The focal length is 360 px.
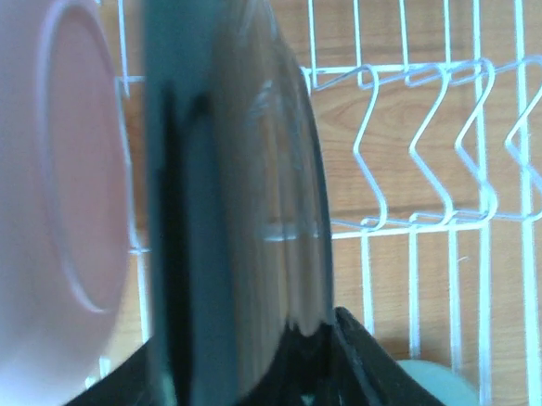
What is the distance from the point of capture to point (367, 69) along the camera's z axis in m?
0.256

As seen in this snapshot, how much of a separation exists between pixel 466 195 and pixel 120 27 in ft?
0.894

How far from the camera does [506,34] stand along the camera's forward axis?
26.2 cm

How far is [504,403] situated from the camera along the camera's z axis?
27.3 centimetres

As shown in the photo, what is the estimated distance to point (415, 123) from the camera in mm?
260

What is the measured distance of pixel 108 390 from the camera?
0.053 metres

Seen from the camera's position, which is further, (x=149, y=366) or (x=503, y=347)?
(x=503, y=347)

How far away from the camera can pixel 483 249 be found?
0.876 feet

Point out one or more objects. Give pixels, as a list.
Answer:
- dark-rimmed plate (237,209)

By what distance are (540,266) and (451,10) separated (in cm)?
19.9

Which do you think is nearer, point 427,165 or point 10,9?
point 10,9

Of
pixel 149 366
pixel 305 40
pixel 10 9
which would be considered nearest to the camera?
pixel 149 366

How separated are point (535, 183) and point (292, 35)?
20.7 cm

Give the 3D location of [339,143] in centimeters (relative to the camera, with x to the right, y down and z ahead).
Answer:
(4.8, -4.2, 25.8)

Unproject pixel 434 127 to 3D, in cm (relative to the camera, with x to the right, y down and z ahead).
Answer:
(11.8, -5.4, 26.1)

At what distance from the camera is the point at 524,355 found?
0.895 ft

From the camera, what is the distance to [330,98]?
25.6cm

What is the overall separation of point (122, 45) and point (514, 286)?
0.331 meters
